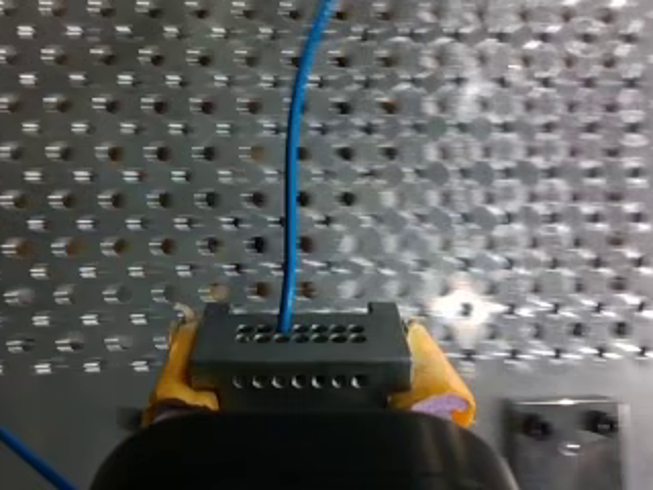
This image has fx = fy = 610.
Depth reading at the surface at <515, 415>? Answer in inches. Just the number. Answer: 10.8
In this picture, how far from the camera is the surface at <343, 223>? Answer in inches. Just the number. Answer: 10.6
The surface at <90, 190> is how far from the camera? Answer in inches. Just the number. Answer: 10.0
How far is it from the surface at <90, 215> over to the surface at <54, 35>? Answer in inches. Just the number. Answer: 3.0
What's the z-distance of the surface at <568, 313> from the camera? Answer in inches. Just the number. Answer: 11.0
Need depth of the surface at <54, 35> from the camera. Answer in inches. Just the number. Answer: 10.0
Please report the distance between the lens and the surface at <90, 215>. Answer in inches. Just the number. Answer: 10.0
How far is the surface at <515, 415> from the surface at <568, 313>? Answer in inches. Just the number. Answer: 2.0
